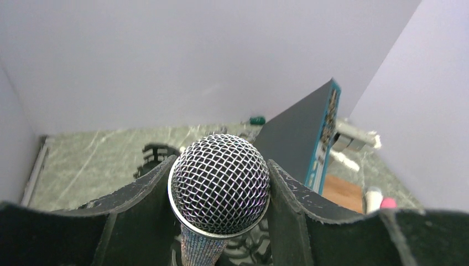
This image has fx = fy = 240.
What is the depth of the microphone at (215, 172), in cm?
11.2
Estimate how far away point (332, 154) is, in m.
0.562
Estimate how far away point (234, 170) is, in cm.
10.7
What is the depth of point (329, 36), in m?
0.776
